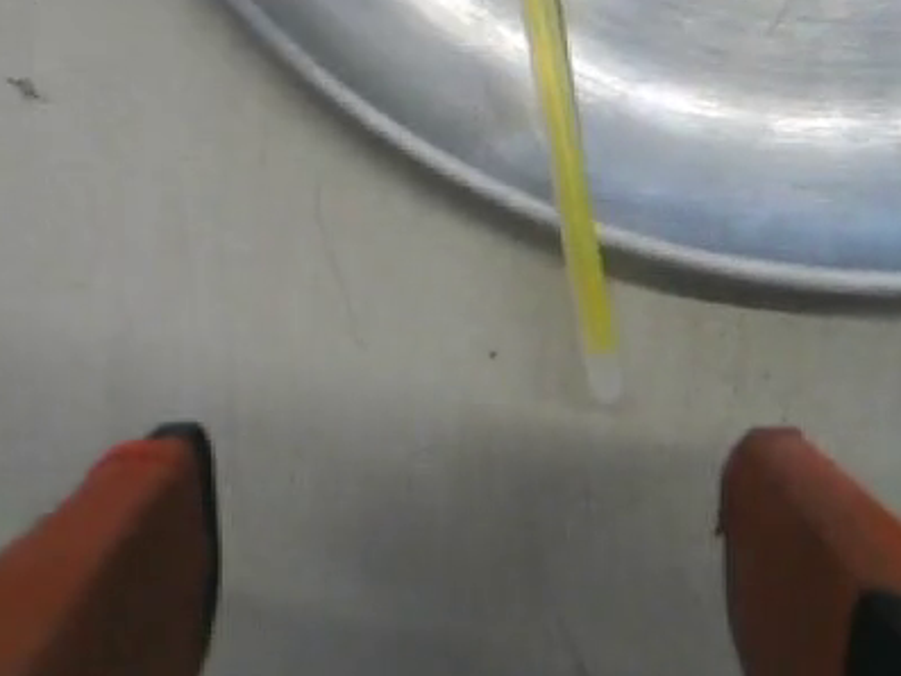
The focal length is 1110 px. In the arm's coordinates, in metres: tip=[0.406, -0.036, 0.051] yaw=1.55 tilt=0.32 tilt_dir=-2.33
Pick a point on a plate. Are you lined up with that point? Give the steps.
Plate: pixel (831, 53)
Spot straight below the gripper: (565, 355)
Offset right in the picture: about 0.038 m
Offset up in the picture: about 0.048 m
Picture right, in the arm's axes = (cos(yaw), sin(yaw)) = (cos(1.55), sin(1.55)) = (0.021, 1.000)
Picture up, in the arm's axes = (-sin(yaw), cos(yaw)) = (-1.000, 0.021)
Move = offset right * picture right + offset up * picture up = 0.038 * (0.021, 1.000) + 0.048 * (-1.000, 0.021) = (-0.047, 0.039) m
New position = tip + move = (0.406, -0.036) + (-0.047, 0.039) = (0.359, 0.003) m
Distance to move = sqrt((-0.047)^2 + 0.039^2) = 0.061 m
Lined up (within 0.02 m)? 0.061 >= 0.02, so no
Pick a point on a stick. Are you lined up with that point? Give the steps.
Stick: pixel (541, 53)
Spot straight below the gripper: (565, 355)
Offset right in the picture: about -0.004 m
Offset up in the picture: about 0.048 m
Picture right, in the arm's axes = (cos(yaw), sin(yaw)) = (cos(1.55), sin(1.55)) = (0.021, 1.000)
Picture up, in the arm's axes = (-sin(yaw), cos(yaw)) = (-1.000, 0.021)
Move = offset right * picture right + offset up * picture up = -0.004 * (0.021, 1.000) + 0.048 * (-1.000, 0.021) = (-0.048, -0.003) m
New position = tip + move = (0.406, -0.036) + (-0.048, -0.003) = (0.358, -0.039) m
Distance to move = sqrt((-0.048)^2 + (-0.003)^2) = 0.048 m
Lined up (within 0.02 m)? 0.048 >= 0.02, so no
